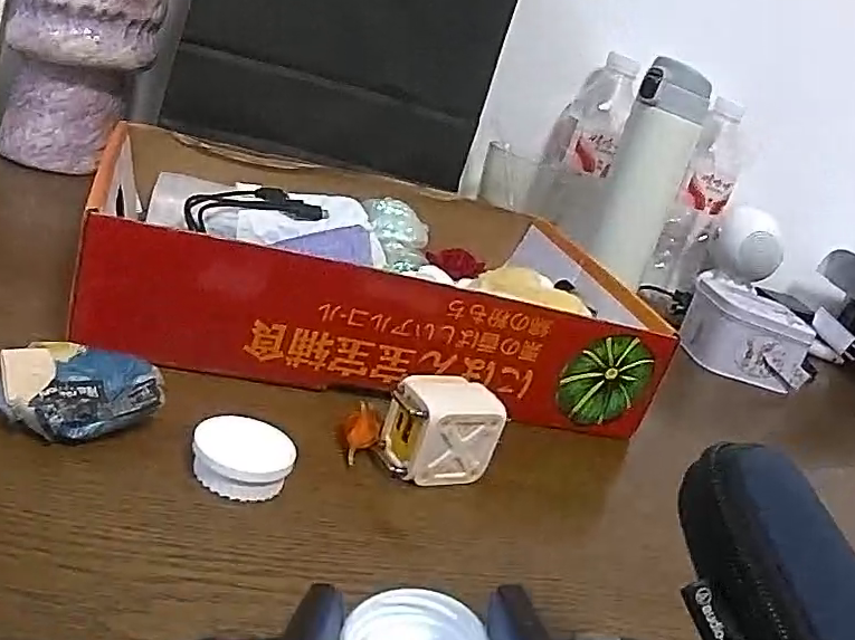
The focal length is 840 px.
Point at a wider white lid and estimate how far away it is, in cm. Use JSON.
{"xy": [246, 457], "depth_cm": 31.5}
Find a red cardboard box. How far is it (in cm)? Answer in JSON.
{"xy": [358, 344], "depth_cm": 40.6}
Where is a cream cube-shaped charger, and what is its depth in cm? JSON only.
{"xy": [443, 428], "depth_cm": 35.5}
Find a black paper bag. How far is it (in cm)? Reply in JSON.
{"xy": [358, 8], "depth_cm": 60.4}
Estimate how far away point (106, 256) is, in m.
0.351
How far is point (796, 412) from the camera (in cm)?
65.4
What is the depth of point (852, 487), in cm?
54.4
